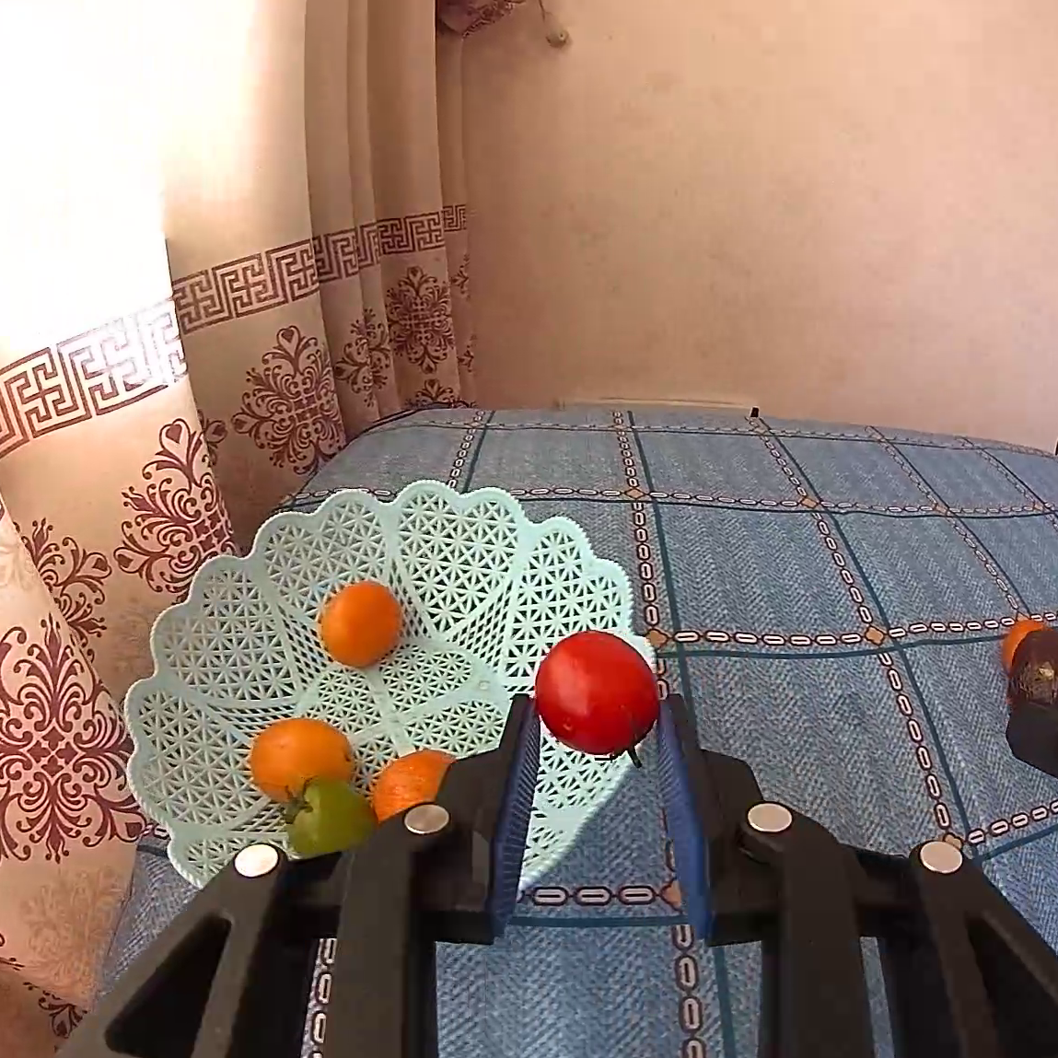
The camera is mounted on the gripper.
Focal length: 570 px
If the robot grabbed at the view's centre and missed the green tomato at <331, 818>, on which side of the green tomato at <331, 818> did that attempt land, right or left?
Answer:
right
Compared with the right side of the image, does the left side show more or less of the dark brown fruit at <1047, 672>?
Answer:
less
After swapping the positions of the red tomato at <597, 701> and the dark brown fruit at <1047, 672> in an editor, which side of the dark brown fruit at <1047, 672> is the red tomato at <597, 701> on, right or left?
Answer:
right
